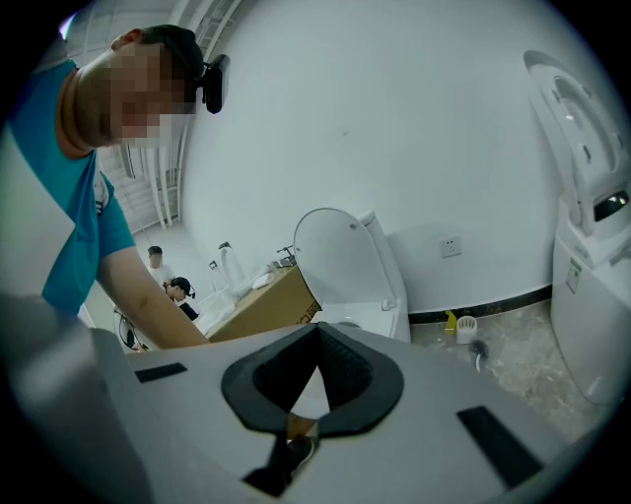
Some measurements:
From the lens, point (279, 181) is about 814 mm away.
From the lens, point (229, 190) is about 1144 mm away.
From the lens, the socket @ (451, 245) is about 483 mm away.
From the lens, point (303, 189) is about 751 mm away.
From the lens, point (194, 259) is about 2822 mm away.
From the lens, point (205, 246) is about 2244 mm away.
